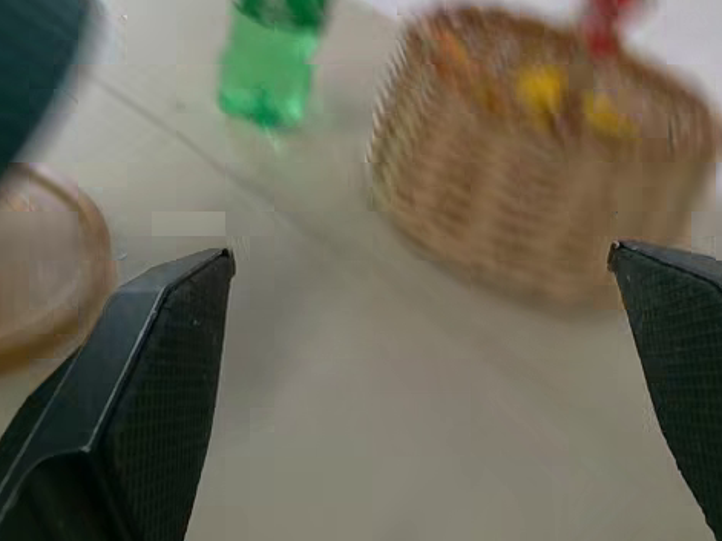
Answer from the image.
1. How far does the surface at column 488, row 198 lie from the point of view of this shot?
Maybe 11.7 inches.
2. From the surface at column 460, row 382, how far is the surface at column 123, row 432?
Roughly 9.3 inches.
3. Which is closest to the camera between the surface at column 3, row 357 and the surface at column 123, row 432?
the surface at column 123, row 432
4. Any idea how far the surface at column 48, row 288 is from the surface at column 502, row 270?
It's about 8.4 inches.
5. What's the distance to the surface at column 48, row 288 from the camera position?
It's 9.6 inches away.
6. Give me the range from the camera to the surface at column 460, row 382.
11.2 inches from the camera.
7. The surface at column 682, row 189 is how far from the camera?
12.2 inches from the camera.
